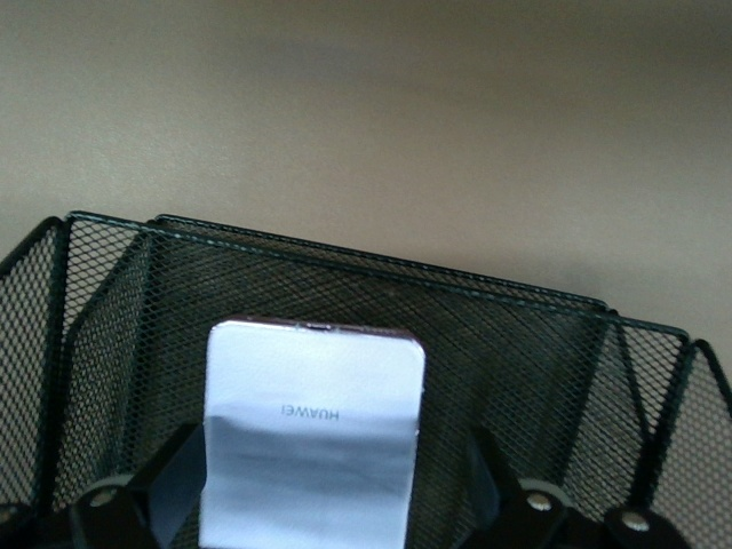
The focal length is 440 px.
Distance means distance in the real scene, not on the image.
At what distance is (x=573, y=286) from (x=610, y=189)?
0.054 metres

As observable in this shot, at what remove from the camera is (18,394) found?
15.1 cm

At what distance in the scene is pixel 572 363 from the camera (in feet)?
0.782

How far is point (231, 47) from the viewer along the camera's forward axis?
217mm

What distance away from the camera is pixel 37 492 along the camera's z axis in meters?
0.167

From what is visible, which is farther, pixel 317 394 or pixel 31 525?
pixel 317 394

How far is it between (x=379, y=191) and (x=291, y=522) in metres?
0.152

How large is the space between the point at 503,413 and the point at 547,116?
0.521 feet

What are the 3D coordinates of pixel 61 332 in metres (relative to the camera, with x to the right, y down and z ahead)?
(-0.116, 0.021, 0.166)

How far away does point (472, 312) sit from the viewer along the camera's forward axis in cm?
23.3

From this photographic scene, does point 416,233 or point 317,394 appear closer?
point 317,394

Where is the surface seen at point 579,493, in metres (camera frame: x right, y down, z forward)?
(0.113, 0.117, 0.235)

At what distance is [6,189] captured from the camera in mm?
224

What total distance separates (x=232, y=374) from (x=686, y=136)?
24.7 cm

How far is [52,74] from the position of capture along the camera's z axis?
0.714 feet

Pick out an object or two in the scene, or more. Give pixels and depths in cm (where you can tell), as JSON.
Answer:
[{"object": "pale lavender-white phone", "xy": [310, 436], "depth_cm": 15.0}, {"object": "black mesh basket", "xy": [378, 268]}]

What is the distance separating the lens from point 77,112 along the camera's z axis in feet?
0.722

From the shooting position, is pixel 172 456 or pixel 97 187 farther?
pixel 97 187
